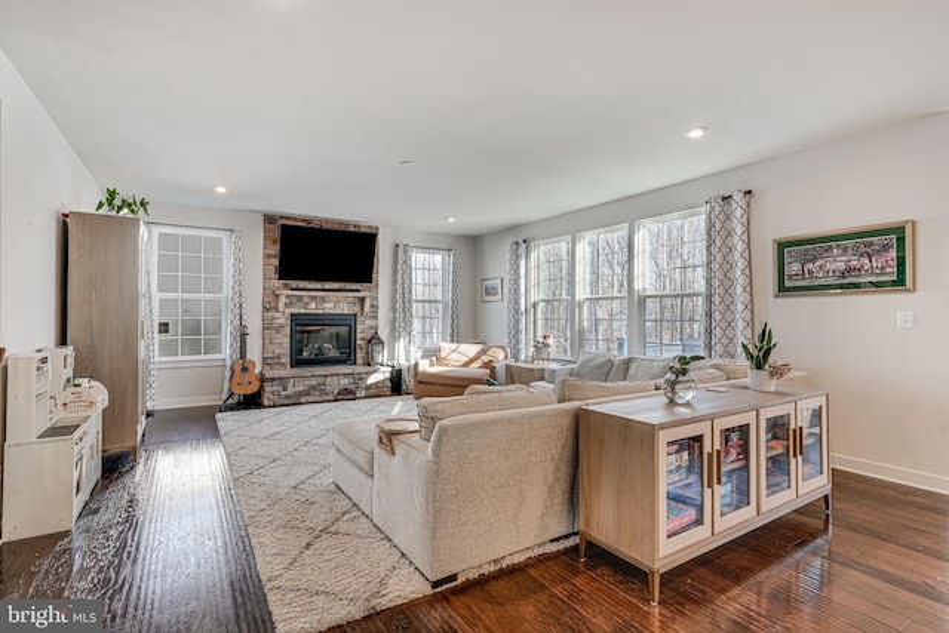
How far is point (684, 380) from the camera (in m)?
2.445
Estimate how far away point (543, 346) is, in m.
6.186
